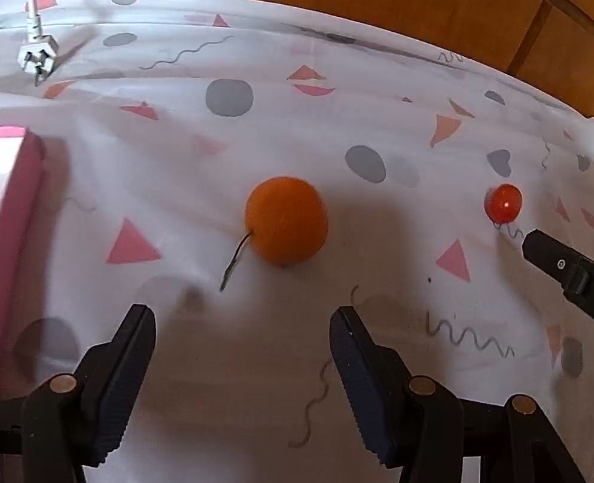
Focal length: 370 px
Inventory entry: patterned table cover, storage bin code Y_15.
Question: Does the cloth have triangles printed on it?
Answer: Yes, there are pinkish triangles printed on the cloth.

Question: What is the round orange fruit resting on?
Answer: It is resting on a white cloth printed with colorful shapes.

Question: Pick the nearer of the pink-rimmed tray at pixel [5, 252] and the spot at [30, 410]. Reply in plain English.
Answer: The closer one is the spot at [30, 410].

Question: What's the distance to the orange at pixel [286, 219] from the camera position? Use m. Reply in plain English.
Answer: The depth is 0.158 m.

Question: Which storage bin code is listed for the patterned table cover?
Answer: The storage bin code listed is Y_15.

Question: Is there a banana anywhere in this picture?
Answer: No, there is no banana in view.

